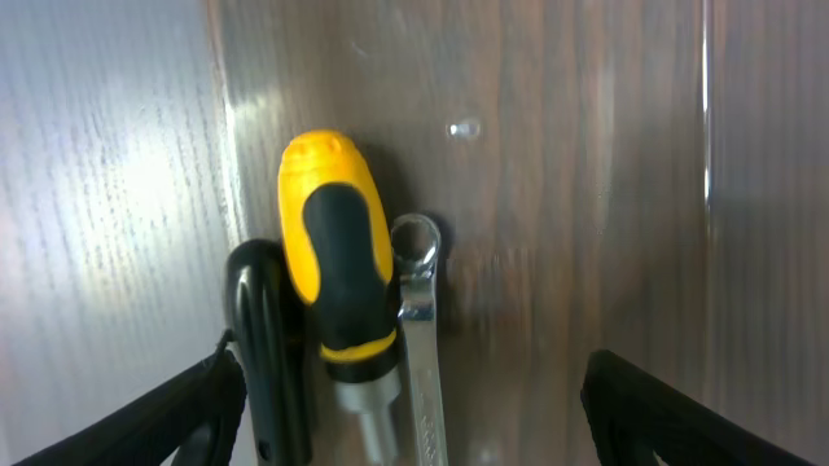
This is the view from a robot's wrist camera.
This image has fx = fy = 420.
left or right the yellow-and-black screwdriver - left
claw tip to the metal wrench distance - 2.4 inches
